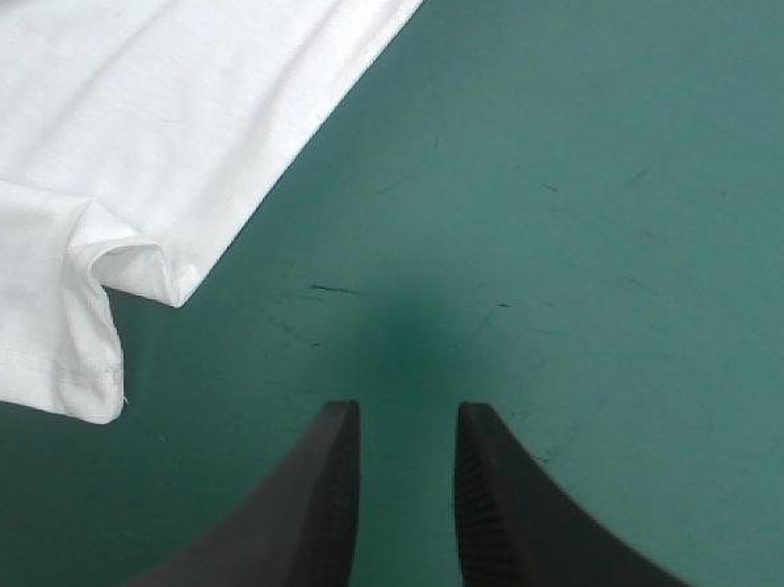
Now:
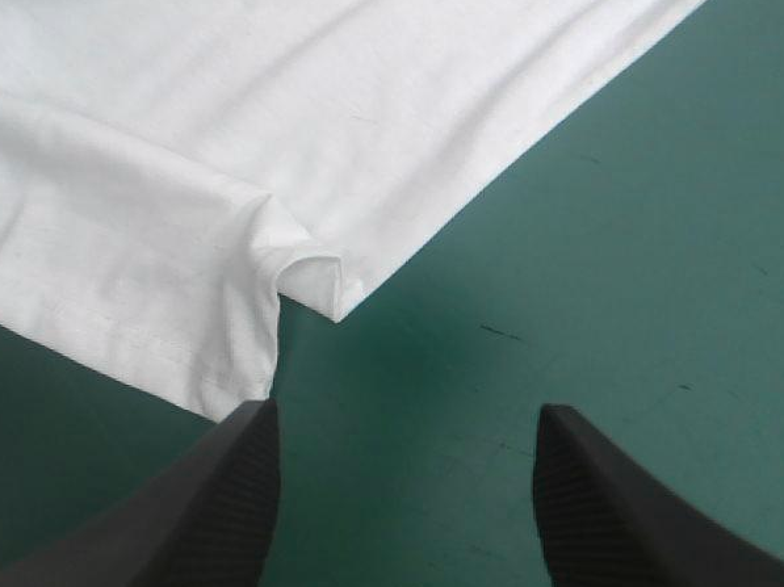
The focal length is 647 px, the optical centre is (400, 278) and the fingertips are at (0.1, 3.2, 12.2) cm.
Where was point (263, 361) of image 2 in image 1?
[106, 352]
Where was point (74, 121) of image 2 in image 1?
out of view
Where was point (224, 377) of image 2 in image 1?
[76, 374]
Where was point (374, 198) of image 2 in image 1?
[194, 189]
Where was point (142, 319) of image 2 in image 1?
[0, 338]
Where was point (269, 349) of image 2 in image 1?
[110, 340]
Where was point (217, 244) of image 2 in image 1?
[52, 256]
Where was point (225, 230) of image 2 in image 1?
[56, 241]
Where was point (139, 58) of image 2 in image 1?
out of view
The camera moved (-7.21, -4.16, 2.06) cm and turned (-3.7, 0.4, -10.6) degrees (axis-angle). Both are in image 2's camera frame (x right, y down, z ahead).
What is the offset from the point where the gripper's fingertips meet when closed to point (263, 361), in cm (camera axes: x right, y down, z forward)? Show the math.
In image 1: (106, 352)
Lens distortion: small
Corrected for the turn = (106, 352) rotated by (3.7, -0.4, 10.6) degrees = (97, 255)
Shift in x = 97 − 263 = -166 px
Pixels from centre = 97 − 400 = -303 px
Depth = (focal length × move right − pixels from centre × move ahead) ÷ shift = (647 × (-7.21) − (-303) × 2.06) ÷ (-166) = (-4664.87 − (-624.18)) ÷ (-166) = -4040.69 ÷ (-166) = 24.3 cm
Right of the camera = (x − centre x) × depth ÷ focal length = (263 − 400) × 24.3 ÷ 647 = -5.1 cm
Down from the camera = (y − centre y) × depth ÷ focal length = (361 − 278) × 24.3 ÷ 647 = 3.1 cm
From the fingertips = (right, down, depth) − fingertips = (-5.1, 3.1, 24.3) − (0.1, 3.2, 12.2) = (-5.2, -0.1, 12.1) cm
Is that point where the fingertips would close? no
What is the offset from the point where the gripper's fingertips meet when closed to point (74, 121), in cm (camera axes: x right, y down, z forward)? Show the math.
In image 1: out of view, so can't triangulate
Estimated depth ≈ 25.3 cm
Right of the camera ≈ -12.6 cm
Down from the camera ≈ -6.1 cm
From the fingertips = (right, down, depth) − fingertips = (-12.6, -6.1, 25.3) − (0.1, 3.2, 12.2) = (-12.7, -9.3, 13.1) cm
Is that point where the fingertips would close? no
